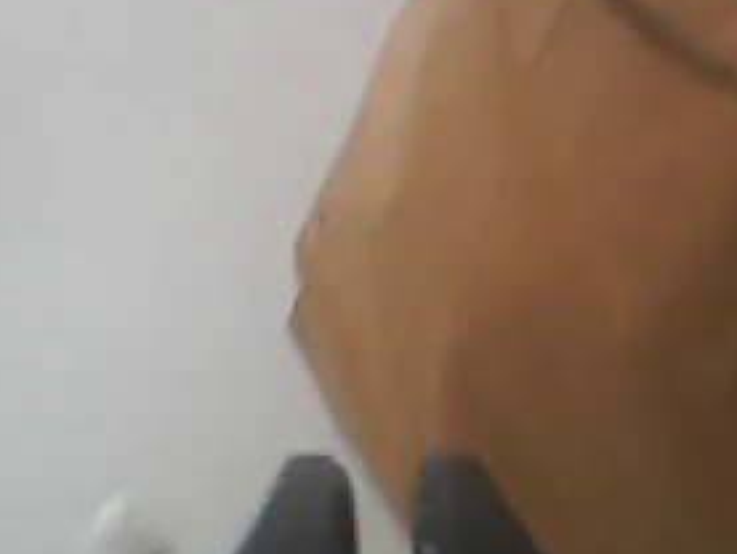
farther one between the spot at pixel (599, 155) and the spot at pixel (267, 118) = spot at pixel (267, 118)
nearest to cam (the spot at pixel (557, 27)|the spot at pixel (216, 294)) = spot at pixel (557, 27)
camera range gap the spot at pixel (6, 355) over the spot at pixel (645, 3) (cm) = 23.1
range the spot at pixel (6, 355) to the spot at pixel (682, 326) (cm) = 29.0
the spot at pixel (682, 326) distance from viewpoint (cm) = 20.8
